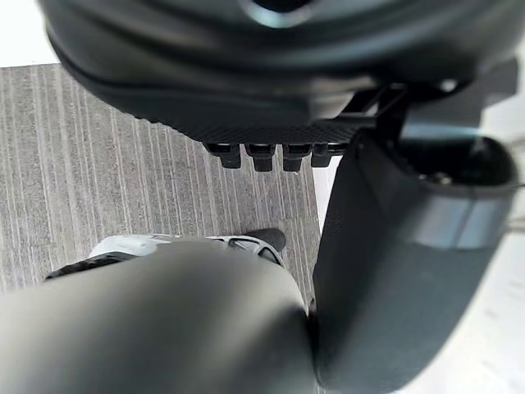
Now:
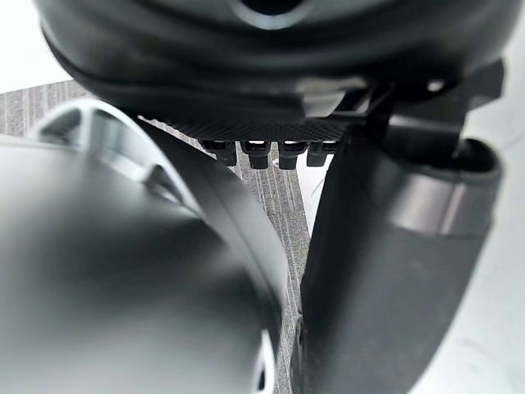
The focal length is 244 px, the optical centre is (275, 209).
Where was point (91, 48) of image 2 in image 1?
on the gripper
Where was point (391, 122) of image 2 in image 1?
moved
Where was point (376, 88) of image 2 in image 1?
on the gripper
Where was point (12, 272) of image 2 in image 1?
out of view
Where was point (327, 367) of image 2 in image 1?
on the gripper
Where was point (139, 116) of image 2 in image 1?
on the gripper
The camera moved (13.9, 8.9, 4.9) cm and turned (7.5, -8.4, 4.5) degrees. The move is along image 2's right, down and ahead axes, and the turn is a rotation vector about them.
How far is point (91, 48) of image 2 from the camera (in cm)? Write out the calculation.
In image 1: it moves with the camera, so can't triangulate
Depth: about 4.5 cm
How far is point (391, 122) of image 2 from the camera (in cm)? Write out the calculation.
In image 1: it moved, so can't triangulate
Depth: about 4.7 cm
